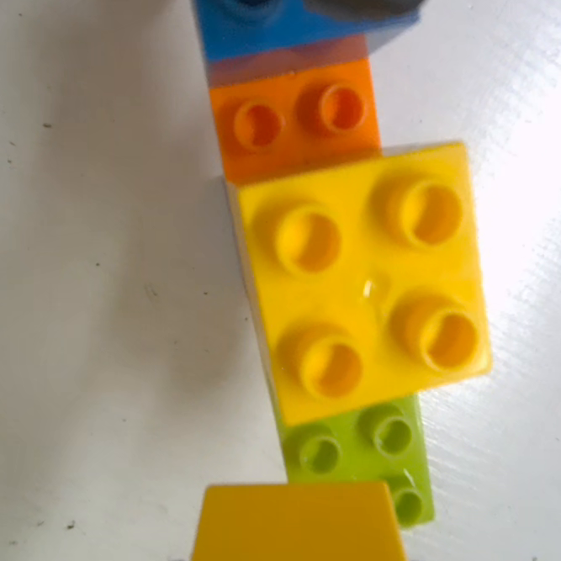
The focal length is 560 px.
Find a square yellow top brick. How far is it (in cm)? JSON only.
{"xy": [362, 265], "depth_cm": 9.5}
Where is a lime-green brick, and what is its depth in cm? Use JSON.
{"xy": [367, 443], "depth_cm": 11.3}
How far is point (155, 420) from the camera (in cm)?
17.3
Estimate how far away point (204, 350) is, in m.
0.172
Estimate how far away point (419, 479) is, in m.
0.117
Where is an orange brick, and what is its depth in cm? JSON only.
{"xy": [294, 121], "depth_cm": 10.8}
